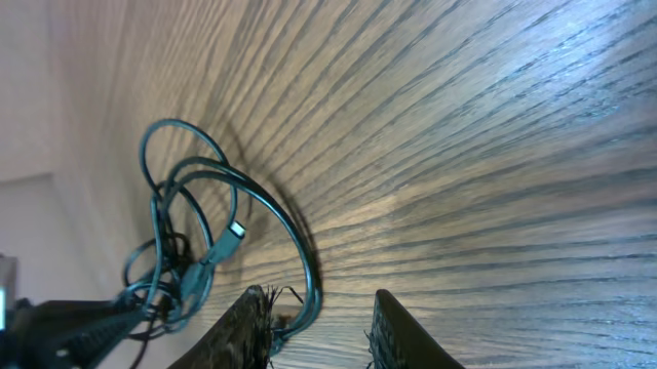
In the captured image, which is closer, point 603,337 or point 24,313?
point 603,337

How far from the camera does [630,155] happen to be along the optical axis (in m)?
0.083

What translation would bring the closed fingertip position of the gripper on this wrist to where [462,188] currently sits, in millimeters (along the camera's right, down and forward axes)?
(48, -33, 21)

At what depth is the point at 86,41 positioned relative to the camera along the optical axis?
34.9cm

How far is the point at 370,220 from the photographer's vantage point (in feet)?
0.492

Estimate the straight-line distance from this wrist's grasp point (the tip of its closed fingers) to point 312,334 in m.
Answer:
0.134

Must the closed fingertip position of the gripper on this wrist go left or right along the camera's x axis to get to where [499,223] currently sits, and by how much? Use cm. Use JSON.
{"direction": "right", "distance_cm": 5.8}

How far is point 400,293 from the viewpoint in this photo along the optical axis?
15.1 cm

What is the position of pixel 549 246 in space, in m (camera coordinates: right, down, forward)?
(0.069, 0.020, 0.102)

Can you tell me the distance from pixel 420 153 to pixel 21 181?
3.534 ft

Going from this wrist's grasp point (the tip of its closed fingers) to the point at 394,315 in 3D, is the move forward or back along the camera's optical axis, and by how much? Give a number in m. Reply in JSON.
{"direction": "back", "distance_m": 0.019}

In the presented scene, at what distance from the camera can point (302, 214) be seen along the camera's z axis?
182mm

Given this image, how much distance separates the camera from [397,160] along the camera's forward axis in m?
0.130

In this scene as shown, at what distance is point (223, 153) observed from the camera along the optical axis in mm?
215

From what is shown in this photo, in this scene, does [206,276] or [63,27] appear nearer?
[206,276]

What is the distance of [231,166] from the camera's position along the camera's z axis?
0.715ft

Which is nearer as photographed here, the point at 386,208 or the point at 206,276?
the point at 386,208

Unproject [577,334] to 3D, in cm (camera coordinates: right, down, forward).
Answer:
(7.9, 4.8, 10.4)

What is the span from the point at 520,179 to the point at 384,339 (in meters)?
0.064

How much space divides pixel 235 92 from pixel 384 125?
0.331ft

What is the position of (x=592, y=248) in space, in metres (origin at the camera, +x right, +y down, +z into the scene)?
(0.077, 0.019, 0.094)

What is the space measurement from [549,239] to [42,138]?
869 millimetres

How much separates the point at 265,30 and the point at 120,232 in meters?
0.481

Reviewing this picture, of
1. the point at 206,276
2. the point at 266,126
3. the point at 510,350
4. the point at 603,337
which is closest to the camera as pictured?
the point at 603,337

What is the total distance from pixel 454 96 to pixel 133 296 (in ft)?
1.077

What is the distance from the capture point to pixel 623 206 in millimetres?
87

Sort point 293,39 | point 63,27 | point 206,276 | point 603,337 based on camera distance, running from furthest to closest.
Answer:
1. point 63,27
2. point 206,276
3. point 293,39
4. point 603,337
